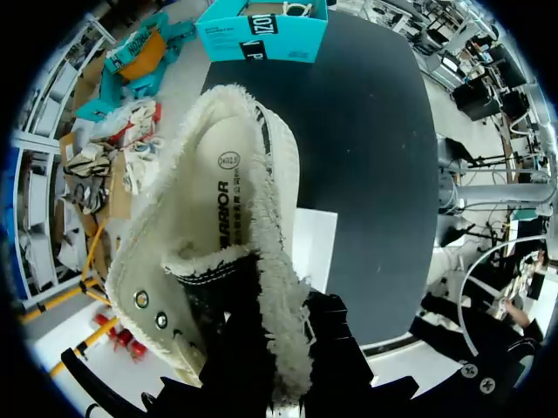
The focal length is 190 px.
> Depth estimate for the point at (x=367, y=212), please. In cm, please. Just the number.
38.9
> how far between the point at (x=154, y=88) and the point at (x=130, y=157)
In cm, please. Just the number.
58.0
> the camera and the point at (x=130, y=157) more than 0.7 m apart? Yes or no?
yes
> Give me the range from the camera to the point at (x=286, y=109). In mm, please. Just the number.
369
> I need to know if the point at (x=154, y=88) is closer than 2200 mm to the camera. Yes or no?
yes
